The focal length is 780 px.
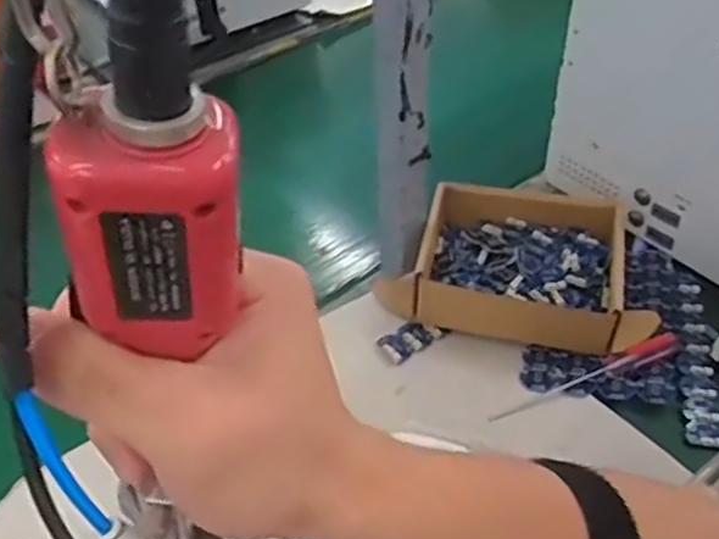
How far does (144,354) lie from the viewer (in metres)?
0.212

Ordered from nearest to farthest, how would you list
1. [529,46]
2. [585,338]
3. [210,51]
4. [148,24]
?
[148,24], [585,338], [210,51], [529,46]

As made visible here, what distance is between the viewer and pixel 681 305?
0.645 meters

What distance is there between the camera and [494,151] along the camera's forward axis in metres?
1.635

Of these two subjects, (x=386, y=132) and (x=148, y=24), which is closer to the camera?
(x=148, y=24)

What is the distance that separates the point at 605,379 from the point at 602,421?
0.037m

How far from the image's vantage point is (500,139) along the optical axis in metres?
1.600

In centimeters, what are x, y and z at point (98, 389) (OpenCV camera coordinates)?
(-6.6, 3.1, 20.5)

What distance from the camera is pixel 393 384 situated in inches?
23.40

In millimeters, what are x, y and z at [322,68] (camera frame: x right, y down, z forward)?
(-48, -272, 1084)

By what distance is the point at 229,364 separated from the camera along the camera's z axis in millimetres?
220

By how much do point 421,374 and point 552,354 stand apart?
0.110 meters

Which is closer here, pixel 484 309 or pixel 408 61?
pixel 408 61

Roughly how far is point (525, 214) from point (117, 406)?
1.782 ft

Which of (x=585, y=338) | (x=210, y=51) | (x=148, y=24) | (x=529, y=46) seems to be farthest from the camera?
(x=529, y=46)

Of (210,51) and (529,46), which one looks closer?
(210,51)

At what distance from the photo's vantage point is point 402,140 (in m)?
0.587

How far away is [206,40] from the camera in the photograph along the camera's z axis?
97.1 centimetres

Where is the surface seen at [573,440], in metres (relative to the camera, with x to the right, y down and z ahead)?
(0.161, 0.129, 0.568)

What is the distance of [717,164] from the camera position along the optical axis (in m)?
0.609

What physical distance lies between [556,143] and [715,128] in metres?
0.167

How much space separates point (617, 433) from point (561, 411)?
0.147 feet

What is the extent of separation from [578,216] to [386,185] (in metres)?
0.182
